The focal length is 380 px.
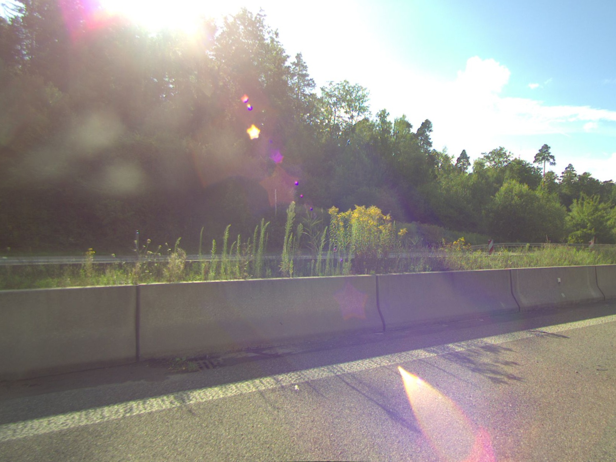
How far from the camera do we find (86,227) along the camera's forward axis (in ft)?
77.6

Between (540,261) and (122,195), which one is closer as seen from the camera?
(540,261)

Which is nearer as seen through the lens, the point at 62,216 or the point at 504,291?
the point at 504,291

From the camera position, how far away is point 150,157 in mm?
26374

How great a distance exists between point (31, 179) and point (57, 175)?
7.72 ft

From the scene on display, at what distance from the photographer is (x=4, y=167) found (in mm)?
21456

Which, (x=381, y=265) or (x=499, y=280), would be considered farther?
(x=499, y=280)

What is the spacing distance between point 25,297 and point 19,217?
22.8m

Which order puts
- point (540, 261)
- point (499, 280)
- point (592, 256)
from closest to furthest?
point (499, 280) → point (540, 261) → point (592, 256)

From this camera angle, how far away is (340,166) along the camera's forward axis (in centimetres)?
5643

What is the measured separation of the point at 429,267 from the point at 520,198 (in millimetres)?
41048

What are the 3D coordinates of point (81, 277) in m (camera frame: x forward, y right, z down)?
(5.06, -2.93, 0.58)

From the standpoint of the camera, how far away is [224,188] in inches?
1092

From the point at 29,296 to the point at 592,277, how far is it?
11465 mm

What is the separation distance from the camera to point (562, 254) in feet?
31.1

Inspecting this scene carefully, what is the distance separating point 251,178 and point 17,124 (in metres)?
14.3

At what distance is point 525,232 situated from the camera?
42261 mm

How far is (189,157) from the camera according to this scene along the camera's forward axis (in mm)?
27230

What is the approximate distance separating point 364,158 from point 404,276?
5052 centimetres

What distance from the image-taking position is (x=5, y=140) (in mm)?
21436

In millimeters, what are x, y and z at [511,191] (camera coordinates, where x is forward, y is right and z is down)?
(41414, 22856, -4256)

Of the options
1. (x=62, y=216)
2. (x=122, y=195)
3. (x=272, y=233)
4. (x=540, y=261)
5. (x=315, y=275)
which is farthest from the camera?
(x=272, y=233)

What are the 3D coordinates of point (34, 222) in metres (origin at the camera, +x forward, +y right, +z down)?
(22.61, -15.67, -0.46)
